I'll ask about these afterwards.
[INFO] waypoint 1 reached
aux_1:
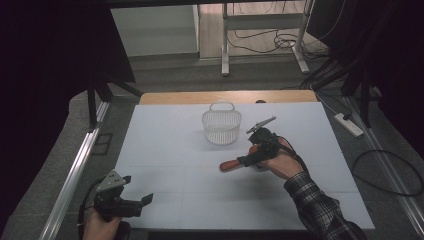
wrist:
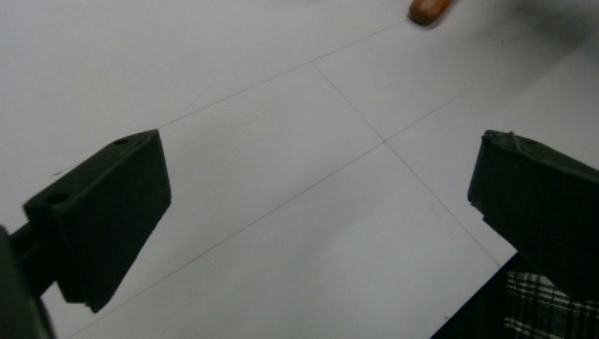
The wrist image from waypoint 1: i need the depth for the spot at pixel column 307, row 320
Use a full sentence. In camera coordinates, the spot at pixel column 307, row 320 has a depth of 16.4 cm.
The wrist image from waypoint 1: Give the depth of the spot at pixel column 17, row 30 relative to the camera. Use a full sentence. The range from the camera to the spot at pixel column 17, row 30 is 23.9 cm.
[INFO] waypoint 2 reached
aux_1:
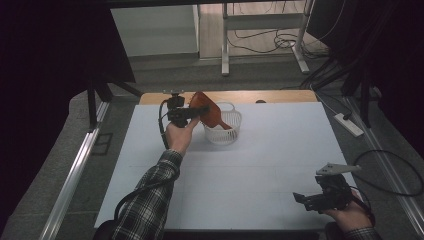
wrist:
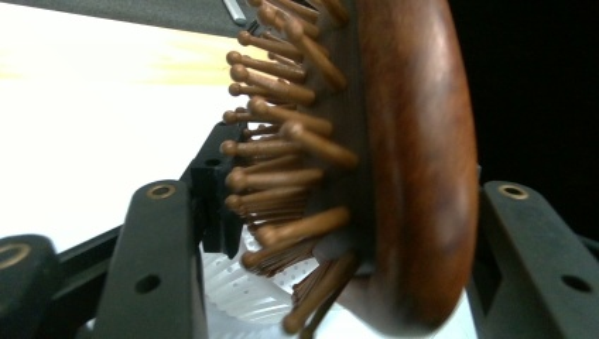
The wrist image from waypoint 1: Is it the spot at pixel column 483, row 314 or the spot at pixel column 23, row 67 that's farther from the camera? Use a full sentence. Looking at the spot at pixel column 483, row 314 and the spot at pixel column 23, row 67, the one further back is the spot at pixel column 23, row 67.
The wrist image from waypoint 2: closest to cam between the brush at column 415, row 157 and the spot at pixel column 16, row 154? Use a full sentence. In the depth comparison of the brush at column 415, row 157 and the spot at pixel column 16, row 154, the closer one is the brush at column 415, row 157.
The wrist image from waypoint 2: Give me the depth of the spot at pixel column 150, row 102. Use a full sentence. The depth of the spot at pixel column 150, row 102 is 25.0 cm.
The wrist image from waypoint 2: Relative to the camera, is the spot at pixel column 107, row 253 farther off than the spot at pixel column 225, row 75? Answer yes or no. no
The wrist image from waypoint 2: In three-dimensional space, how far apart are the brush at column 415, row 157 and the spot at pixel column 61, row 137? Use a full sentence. The Euclidean distance from the brush at column 415, row 157 to the spot at pixel column 61, row 137 measures 22.9 cm.
